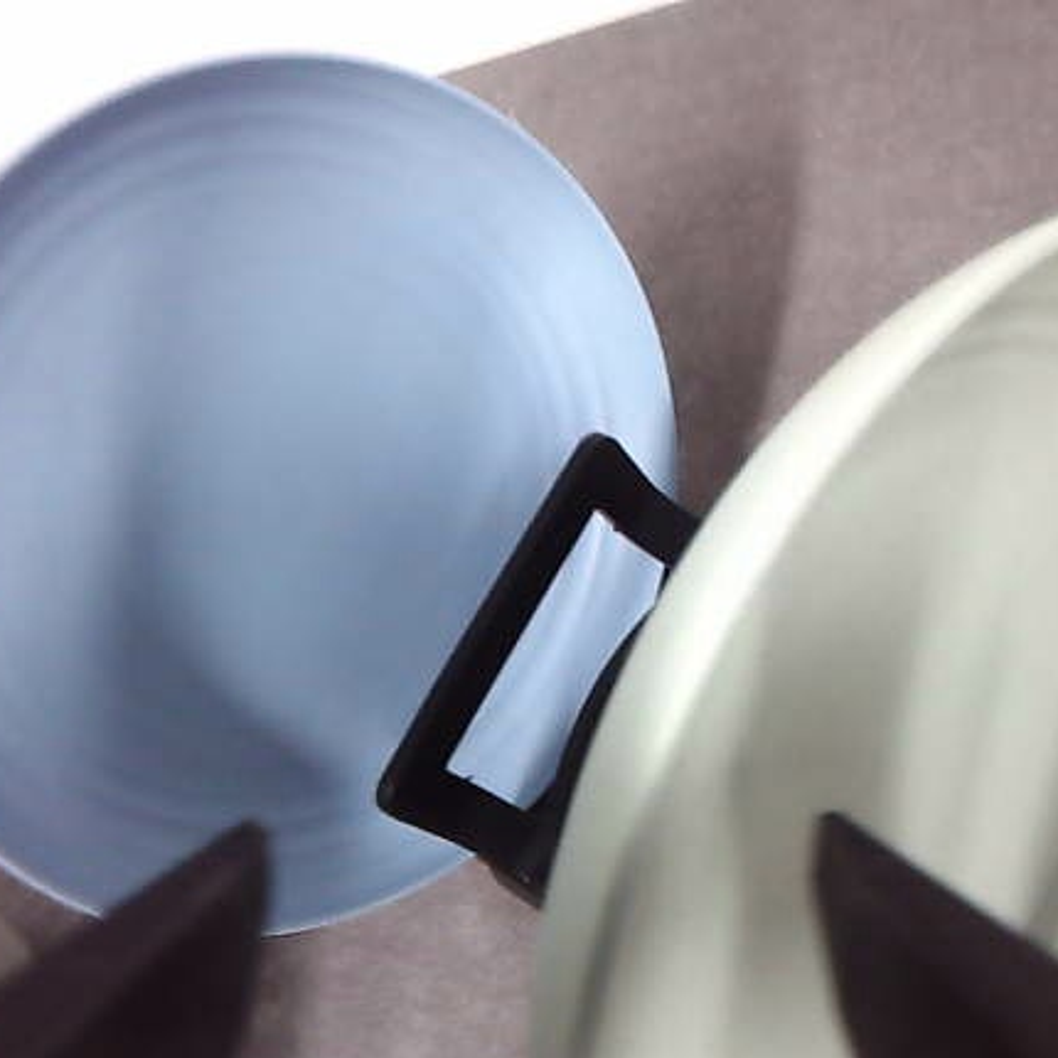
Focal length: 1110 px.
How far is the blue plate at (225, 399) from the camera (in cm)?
23.8
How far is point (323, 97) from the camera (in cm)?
24.3
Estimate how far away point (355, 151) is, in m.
0.255
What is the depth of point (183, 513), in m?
0.261
